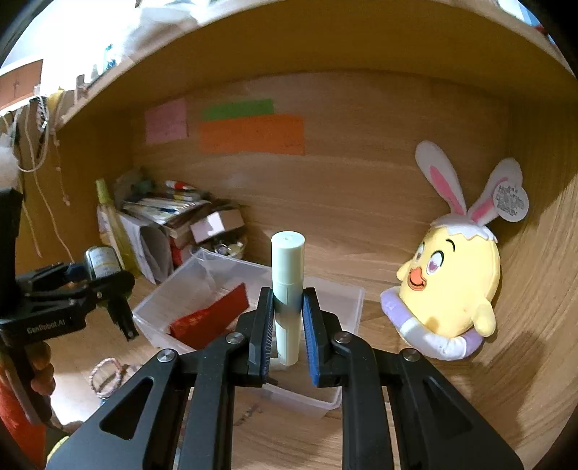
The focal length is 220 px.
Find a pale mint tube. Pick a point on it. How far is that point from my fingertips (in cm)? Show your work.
Where the fingertips would meet: pixel (286, 301), depth ≈ 12.9 cm
Pale mint tube: pixel (288, 245), depth ≈ 9.8 cm
Forward = object depth − fingertip depth = 9.8 − 12.9 = -3.1 cm
Right of the fingertips ≈ 0.0 cm
Down from the fingertips ≈ -3.4 cm
Distance = √(forward² + right² + down²) = √((-3.1)² + 0.0² + (-3.4)²) = 4.6 cm
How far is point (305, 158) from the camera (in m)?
0.33
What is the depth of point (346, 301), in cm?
28.5
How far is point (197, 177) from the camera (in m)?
0.42
